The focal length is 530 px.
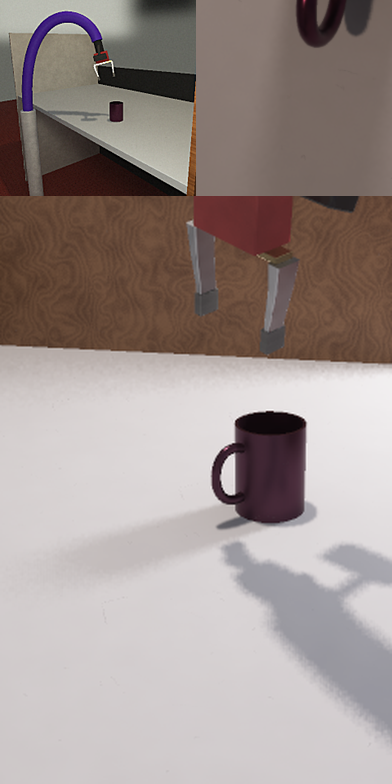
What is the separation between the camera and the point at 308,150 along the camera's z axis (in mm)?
355

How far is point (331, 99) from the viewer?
34.1cm

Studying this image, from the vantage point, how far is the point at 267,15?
1.125 ft

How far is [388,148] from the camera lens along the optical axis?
335mm

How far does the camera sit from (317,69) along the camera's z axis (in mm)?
340
